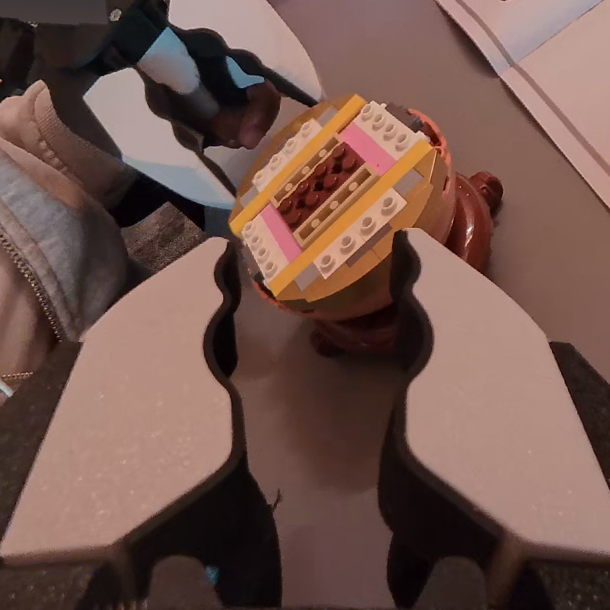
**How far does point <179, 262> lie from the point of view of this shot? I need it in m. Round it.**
0.11 m

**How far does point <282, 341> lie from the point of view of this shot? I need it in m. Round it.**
0.25 m

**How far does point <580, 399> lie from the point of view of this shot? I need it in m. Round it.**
0.08 m

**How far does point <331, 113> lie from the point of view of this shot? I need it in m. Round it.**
0.19 m

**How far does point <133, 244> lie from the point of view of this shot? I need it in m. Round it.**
1.35 m

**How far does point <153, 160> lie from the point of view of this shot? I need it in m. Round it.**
0.21 m

